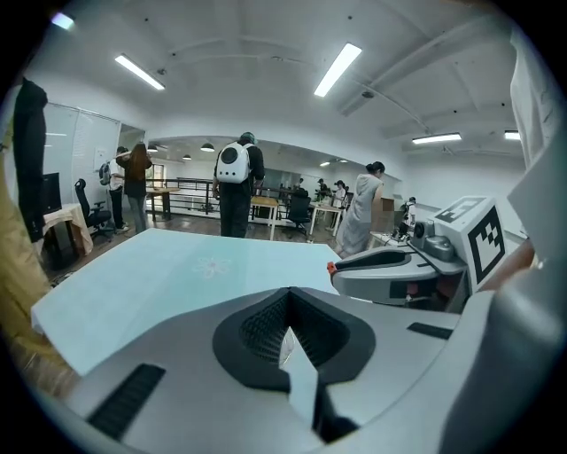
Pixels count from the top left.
Find the distance between point (x=380, y=149) and the camera.
Answer:
~3.0 m
How far is point (x=241, y=193) away from point (x=392, y=140)?
Answer:
~4.7 m
In terms of distance to the camera, which is greater: point (x=241, y=193) or point (x=279, y=157)?
Answer:
point (x=279, y=157)
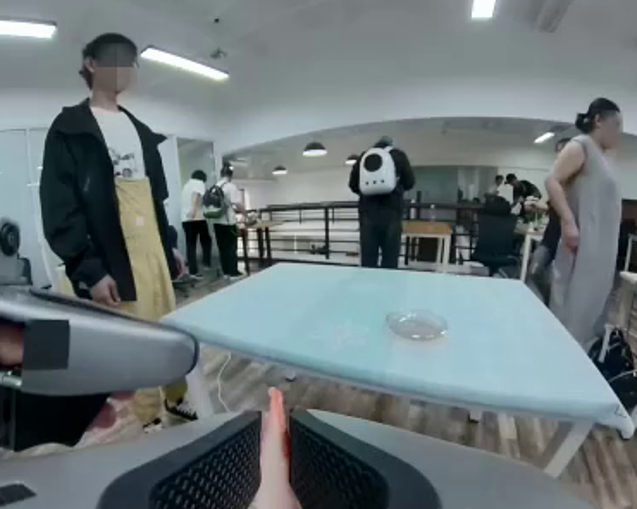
Find the distance between point (x=432, y=267) and the camera.
Answer:
~3.4 m
How far is point (x=317, y=81) away from point (x=432, y=267)?
Answer:
~2.9 m
In terms of distance to the camera, which is greater: point (x=374, y=282) or point (x=317, y=81)?
Answer:
point (x=317, y=81)
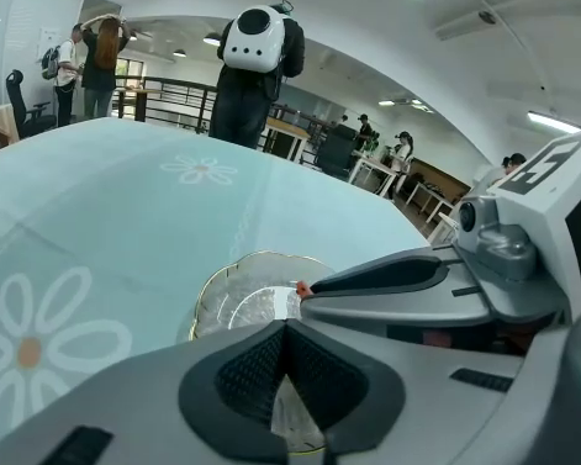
Find the distance between point (x=135, y=347) and the camera.
Answer:
~0.1 m
How far is point (x=389, y=106) away from point (x=411, y=93)?
Answer:
~2.0 m
In terms of distance to the camera, which is greater: point (x=127, y=169) or point (x=189, y=234)?
Answer:
point (x=127, y=169)
